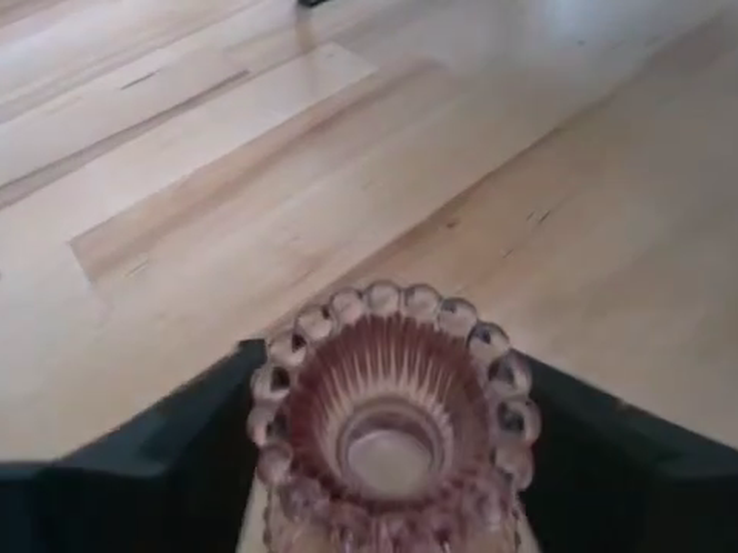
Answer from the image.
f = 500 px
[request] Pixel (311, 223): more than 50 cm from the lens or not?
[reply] No
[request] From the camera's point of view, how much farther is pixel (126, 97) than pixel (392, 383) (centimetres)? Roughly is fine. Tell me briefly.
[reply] It's 16 cm deeper.
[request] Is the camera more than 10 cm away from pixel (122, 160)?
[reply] Yes
